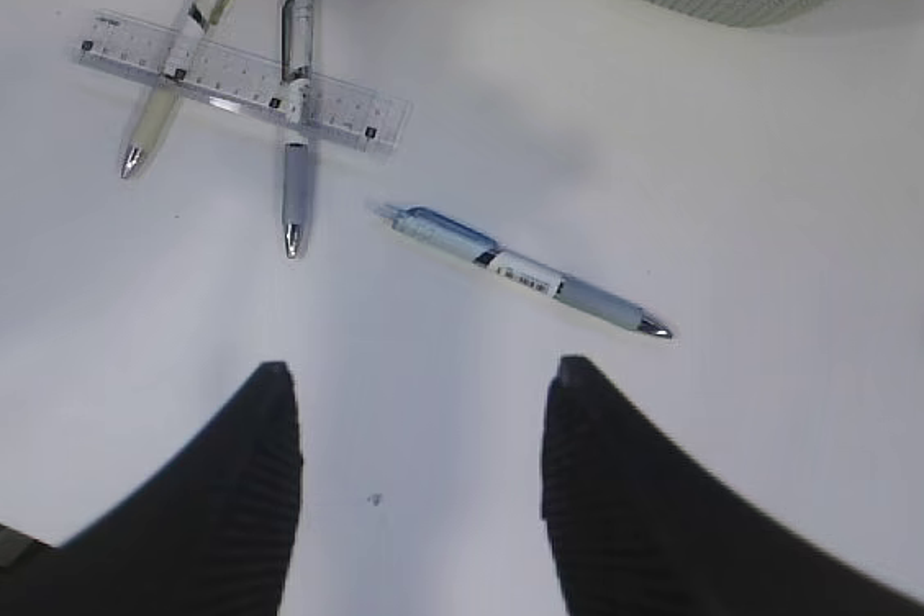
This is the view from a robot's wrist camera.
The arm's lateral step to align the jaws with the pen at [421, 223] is 0.7 cm right.
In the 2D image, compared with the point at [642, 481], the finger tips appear higher.
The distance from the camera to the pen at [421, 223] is 37.9 cm.
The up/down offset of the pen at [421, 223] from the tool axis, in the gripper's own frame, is 8.8 cm down.
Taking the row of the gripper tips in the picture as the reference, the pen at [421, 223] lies above it.
